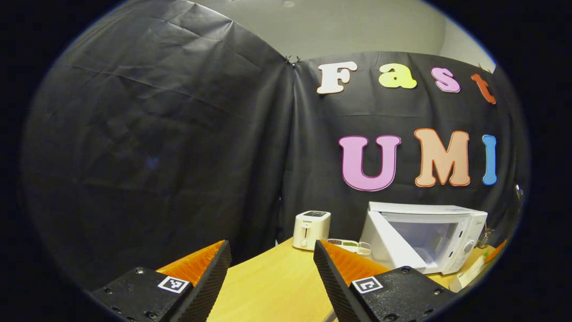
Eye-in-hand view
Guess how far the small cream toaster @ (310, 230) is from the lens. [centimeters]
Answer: about 59.7 centimeters
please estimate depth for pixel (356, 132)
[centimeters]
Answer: about 81.5 centimeters
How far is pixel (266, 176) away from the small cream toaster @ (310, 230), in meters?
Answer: about 0.369 meters
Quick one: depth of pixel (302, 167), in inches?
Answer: about 36.8 inches
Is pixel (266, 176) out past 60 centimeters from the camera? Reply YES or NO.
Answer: YES
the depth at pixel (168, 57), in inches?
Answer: about 16.3 inches
